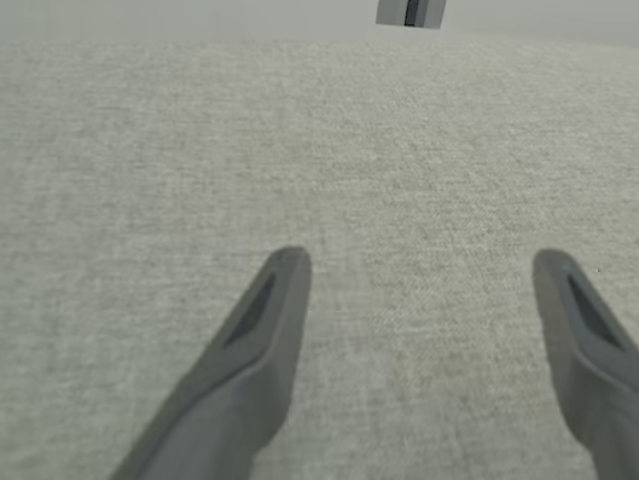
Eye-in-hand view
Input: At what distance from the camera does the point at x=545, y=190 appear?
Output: About 16.8 cm
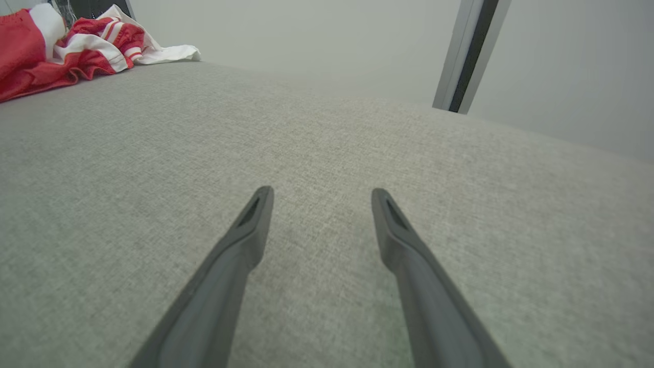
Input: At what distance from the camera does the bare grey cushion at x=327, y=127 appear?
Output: About 19.9 cm
